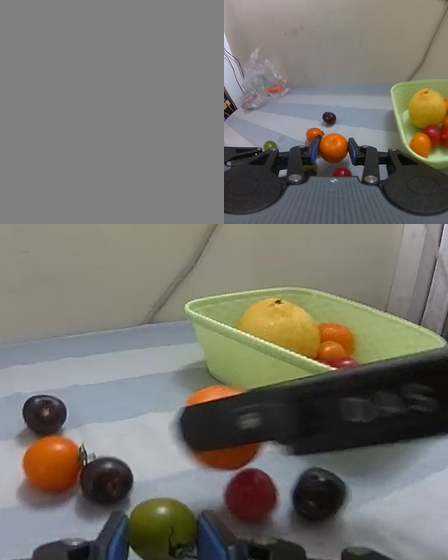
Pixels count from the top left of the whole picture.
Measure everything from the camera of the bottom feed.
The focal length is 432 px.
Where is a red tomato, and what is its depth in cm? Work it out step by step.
Location: (250, 493)
Opposite edges: (235, 518), (266, 474)
Span in the image = sqrt((266 - 235)^2 + (518 - 474)^2) = 54 px
Actual span ≈ 2.5 cm
Depth = focal length * actual span / span in the image = 432 * 2.5 / 54 = 20.0 cm
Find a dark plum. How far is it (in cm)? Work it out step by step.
Location: (106, 480)
Opposite edges: (79, 481), (134, 481)
Span in the image = 134 - 79 = 55 px
Actual span ≈ 2.6 cm
Depth = focal length * actual span / span in the image = 432 * 2.6 / 55 = 20.4 cm
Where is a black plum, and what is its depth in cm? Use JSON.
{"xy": [318, 493], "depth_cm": 19.4}
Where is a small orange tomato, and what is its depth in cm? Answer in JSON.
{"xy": [51, 461], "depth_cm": 20.4}
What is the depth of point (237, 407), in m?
0.14
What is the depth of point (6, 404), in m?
0.29
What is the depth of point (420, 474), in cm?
23.6
